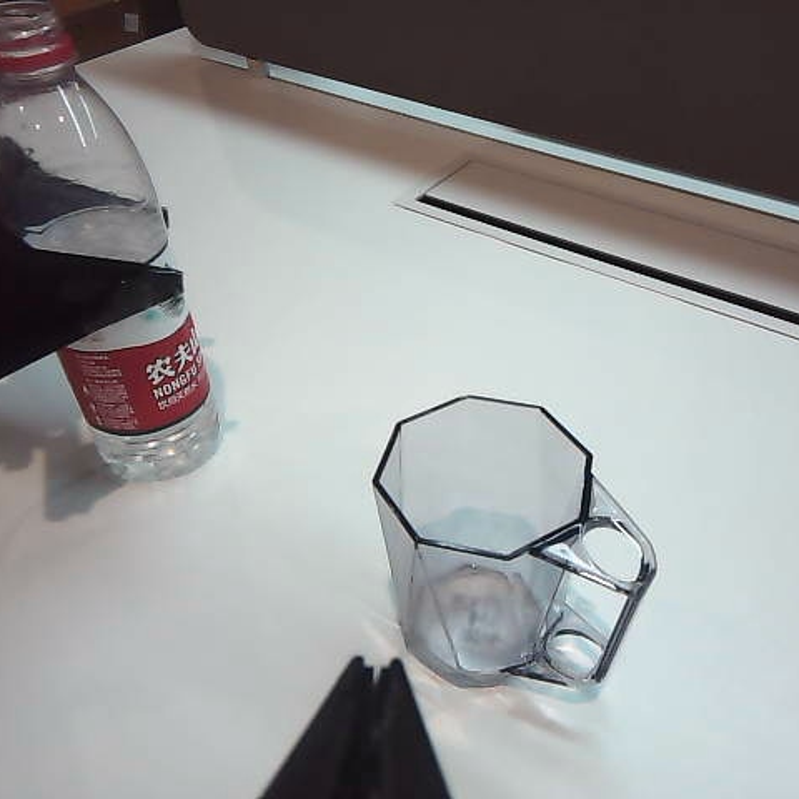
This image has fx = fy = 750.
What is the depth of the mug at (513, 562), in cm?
31.1
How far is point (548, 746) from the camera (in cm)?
29.9
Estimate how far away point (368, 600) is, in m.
0.35
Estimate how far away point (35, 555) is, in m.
0.37
